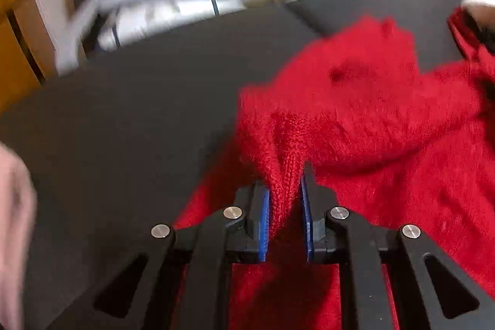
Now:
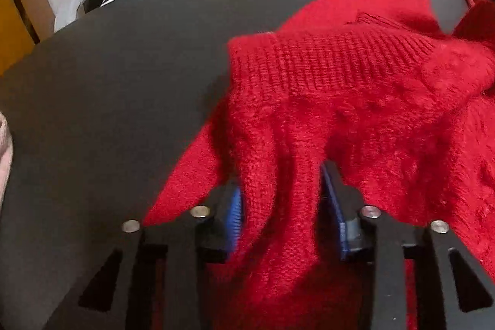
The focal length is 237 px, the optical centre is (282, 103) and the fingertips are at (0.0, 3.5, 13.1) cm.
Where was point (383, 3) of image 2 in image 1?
[370, 45]
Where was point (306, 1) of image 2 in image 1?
[298, 49]
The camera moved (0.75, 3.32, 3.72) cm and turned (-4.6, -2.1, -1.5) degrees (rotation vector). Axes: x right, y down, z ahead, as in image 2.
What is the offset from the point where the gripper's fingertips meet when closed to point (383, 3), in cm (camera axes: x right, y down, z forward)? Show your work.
Match in image 1: (370, 45)
Lens distortion: too large to triangulate
Depth by eye ≈ 24.9 cm
Right of the camera ≈ 12.2 cm
Down from the camera ≈ -12.1 cm
From the fingertips = (right, down, depth) - fingertips = (12.2, -12.1, 24.9) - (0.0, 3.5, 13.1) = (12.2, -15.6, 11.8) cm
Is that point where the fingertips would close? no
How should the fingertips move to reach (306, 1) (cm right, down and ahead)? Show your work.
Match in image 1: (298, 49)
Lens distortion: too large to triangulate
Depth by eye ≈ 28.0 cm
Right of the camera ≈ 3.0 cm
Down from the camera ≈ -12.9 cm
From the fingertips = (right, down, depth) - fingertips = (3.0, -12.9, 28.0) - (0.0, 3.5, 13.1) = (3.0, -16.4, 14.9) cm
Is that point where the fingertips would close? no
